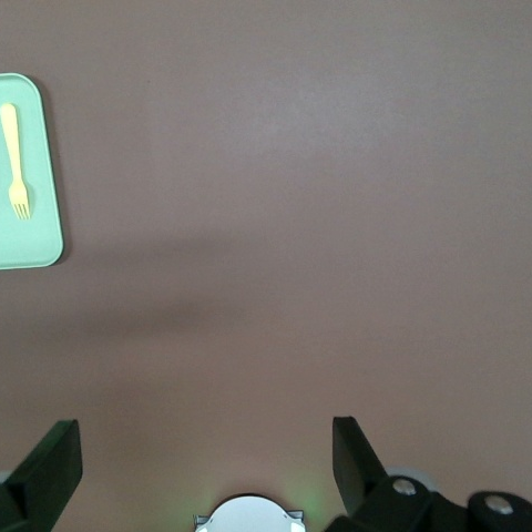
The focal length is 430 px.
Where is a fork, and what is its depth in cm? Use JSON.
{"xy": [9, 122], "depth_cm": 58.1}
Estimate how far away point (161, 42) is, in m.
0.564
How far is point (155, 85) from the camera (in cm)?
57.6
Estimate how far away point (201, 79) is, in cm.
57.3
